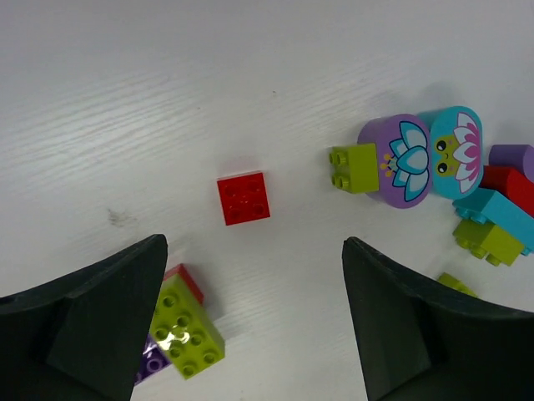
If a sheet slid horizontally across the camera's lens and covered the red lego at <244, 194> before the lime long brick at <486, 238>, which side did it come in from, left or right? -> Left.
Starting your eye at the lime green brick at <182, 330> in the image and moving it to the purple brick at <518, 156>, does your gaze move left or right? -> Right.
Imagine wiping the image blank with a sideways stroke beginning at the right border. Does the purple brick at <518, 156> vanish ahead of the centre point? -> Yes.
Printed on a clear overhead transparency and flipped over, which side of the red lego at <244, 194> would the lime long brick at <486, 238> show up on, right or left? -> Left.
Treating the image as a 2D array with row 0 at the bottom, is the purple brick at <518, 156> in a lower-numbered row than the lime green brick at <182, 330>? -> No.
